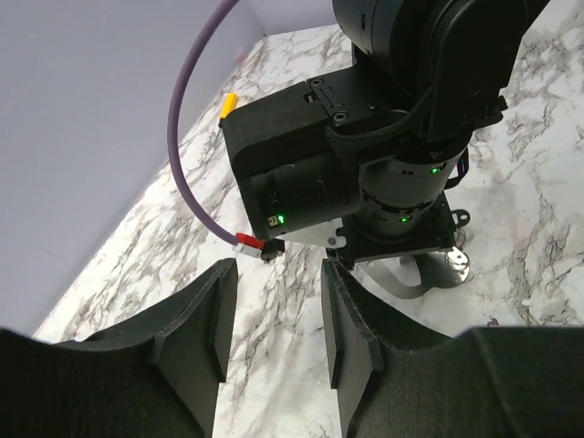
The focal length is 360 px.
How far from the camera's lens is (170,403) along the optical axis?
0.07 metres

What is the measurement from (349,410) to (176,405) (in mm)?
44

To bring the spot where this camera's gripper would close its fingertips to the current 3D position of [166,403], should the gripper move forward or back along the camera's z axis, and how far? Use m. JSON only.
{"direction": "back", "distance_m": 0.076}

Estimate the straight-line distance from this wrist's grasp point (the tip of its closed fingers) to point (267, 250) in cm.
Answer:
13.8

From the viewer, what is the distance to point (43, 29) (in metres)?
0.52

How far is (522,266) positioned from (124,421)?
352 millimetres

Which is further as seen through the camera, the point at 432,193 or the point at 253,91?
the point at 253,91

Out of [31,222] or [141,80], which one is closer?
[31,222]

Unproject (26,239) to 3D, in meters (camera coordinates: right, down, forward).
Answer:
(-0.423, 0.025, 0.558)

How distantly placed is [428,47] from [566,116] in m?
0.36

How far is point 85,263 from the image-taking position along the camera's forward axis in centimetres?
62.8

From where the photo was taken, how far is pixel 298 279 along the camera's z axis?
1.372 ft

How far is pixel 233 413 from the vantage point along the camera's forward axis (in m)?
0.36

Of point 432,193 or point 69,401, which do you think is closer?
point 69,401

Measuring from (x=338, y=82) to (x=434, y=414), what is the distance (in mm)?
171

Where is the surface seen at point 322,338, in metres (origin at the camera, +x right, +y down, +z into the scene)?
(0.028, 0.118, 0.365)

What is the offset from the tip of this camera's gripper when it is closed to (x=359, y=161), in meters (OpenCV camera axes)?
(0.039, -0.049, 0.028)

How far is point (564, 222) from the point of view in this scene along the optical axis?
32.9 centimetres

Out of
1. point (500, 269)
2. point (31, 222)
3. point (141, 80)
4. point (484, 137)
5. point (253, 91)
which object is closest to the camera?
point (500, 269)

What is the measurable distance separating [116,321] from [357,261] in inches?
15.93

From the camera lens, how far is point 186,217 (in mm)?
577

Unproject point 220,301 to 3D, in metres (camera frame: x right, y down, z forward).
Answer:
(-0.025, 0.026, 0.119)

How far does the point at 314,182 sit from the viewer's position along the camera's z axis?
17.9cm

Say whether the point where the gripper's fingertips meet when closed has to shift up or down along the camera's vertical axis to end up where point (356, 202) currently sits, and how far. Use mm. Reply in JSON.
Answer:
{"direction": "up", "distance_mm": 30}

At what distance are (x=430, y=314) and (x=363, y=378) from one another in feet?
0.94

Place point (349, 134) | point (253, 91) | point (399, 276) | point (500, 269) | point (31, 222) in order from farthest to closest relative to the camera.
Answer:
point (253, 91)
point (31, 222)
point (399, 276)
point (500, 269)
point (349, 134)

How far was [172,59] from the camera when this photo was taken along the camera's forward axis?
27.22 inches
